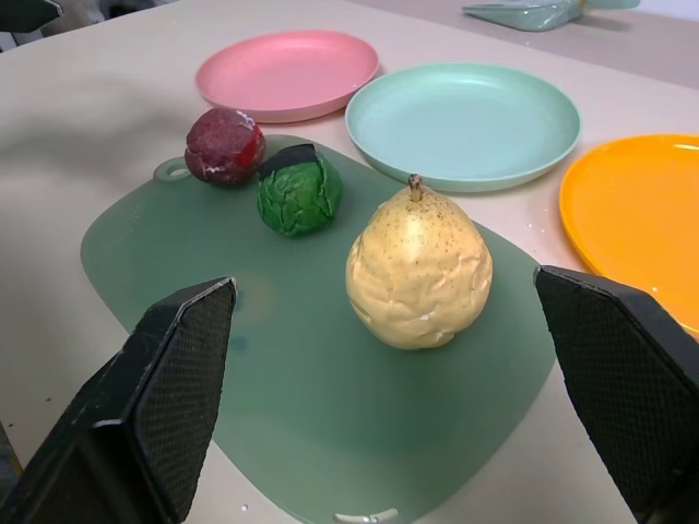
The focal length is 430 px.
- depth reading for pixel (540, 50): 49 cm
- pixel (487, 179) depth (from camera): 30 cm
- pixel (592, 329) depth from viewpoint: 8 cm
- pixel (333, 97) range from camera: 43 cm
